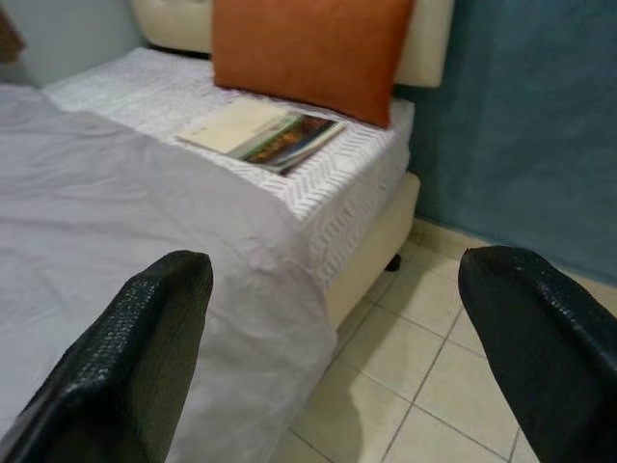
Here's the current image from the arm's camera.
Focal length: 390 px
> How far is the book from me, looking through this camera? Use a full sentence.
In camera coordinates, the book has a depth of 78.5 centimetres.
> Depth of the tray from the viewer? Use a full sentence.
No tray in view, so I can't say.
